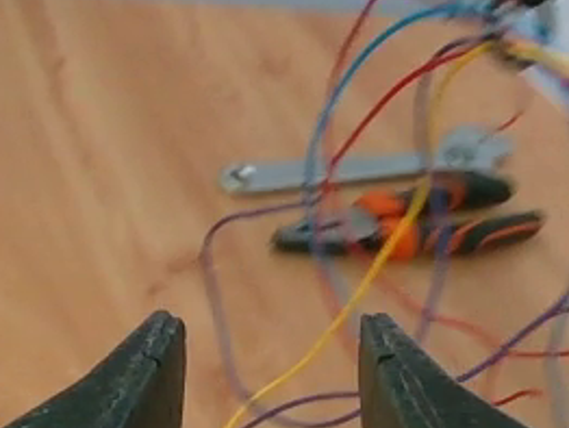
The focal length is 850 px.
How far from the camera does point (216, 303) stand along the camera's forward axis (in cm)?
44.2

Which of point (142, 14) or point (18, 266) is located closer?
point (18, 266)

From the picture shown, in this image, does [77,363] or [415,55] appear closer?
[77,363]

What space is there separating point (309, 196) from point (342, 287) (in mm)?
81

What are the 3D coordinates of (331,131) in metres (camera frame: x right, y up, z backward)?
(0.034, 0.060, -0.618)

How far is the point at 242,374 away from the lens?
16.07 inches

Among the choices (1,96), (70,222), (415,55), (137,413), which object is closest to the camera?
(137,413)

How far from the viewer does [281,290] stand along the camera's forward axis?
465 mm

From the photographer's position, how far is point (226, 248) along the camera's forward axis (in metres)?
0.479

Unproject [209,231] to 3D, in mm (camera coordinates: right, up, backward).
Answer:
(-43, -10, -487)

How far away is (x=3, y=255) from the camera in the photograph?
42.6 centimetres

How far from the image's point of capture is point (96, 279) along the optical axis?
43.1cm

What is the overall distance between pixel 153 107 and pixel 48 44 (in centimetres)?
9.8

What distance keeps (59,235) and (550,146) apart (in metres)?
0.430

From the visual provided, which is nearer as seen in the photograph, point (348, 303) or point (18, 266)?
point (18, 266)

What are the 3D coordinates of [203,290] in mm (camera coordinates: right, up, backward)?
(-43, -40, -447)

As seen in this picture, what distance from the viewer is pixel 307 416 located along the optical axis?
1.307 ft

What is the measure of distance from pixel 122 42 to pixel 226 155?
150mm

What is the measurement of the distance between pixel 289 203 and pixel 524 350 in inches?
6.51

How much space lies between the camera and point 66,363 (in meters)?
0.383

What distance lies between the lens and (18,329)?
1.284 ft

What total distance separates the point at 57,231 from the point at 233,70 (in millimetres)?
249

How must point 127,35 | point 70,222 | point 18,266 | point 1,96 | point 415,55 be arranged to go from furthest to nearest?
point 415,55
point 127,35
point 1,96
point 70,222
point 18,266
